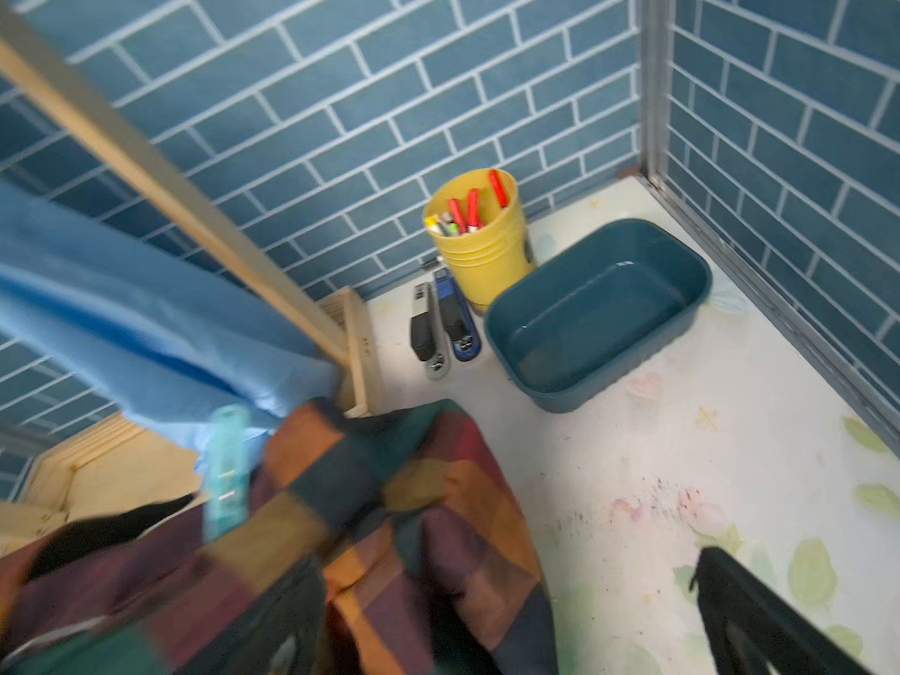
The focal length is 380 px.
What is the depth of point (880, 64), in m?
0.293
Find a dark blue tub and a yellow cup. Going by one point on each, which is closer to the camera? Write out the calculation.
Dark blue tub: pixel (604, 305), depth ~ 50.9 cm
Yellow cup: pixel (487, 259), depth ~ 44.9 cm
Comparison: 44.9 < 50.9
Closer to the camera: yellow cup
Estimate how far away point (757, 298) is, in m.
0.472
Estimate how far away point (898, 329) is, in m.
0.352
